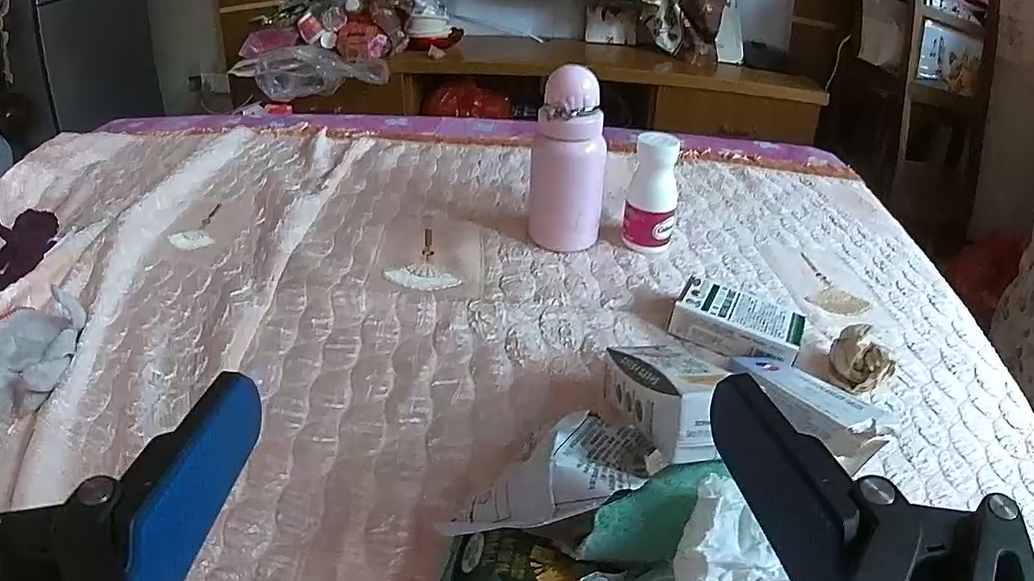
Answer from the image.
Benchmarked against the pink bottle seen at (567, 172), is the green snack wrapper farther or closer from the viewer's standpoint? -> closer
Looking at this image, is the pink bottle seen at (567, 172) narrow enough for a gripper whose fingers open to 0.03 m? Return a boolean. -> false
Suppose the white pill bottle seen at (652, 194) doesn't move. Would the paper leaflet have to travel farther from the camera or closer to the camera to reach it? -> farther
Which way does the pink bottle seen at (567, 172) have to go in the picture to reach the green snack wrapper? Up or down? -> down
